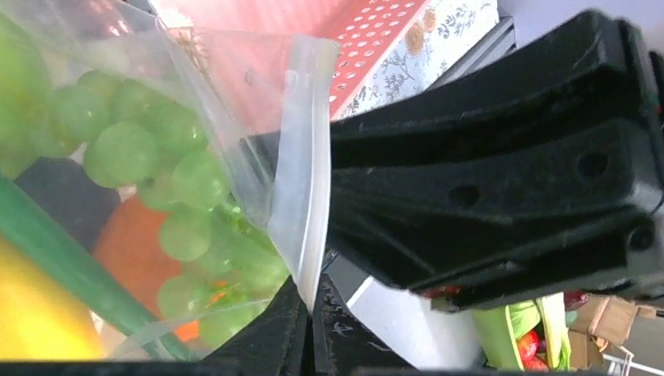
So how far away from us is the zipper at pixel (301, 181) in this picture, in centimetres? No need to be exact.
The camera is 15 centimetres from the zipper at pixel (301, 181).
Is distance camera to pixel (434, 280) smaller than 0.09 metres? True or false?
false
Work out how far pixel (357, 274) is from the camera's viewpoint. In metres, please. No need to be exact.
That's 0.54 metres.
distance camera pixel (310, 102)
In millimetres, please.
That's 163 millimetres.
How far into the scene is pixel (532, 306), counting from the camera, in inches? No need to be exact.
Estimated at 29 inches.
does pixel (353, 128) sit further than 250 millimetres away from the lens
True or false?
false
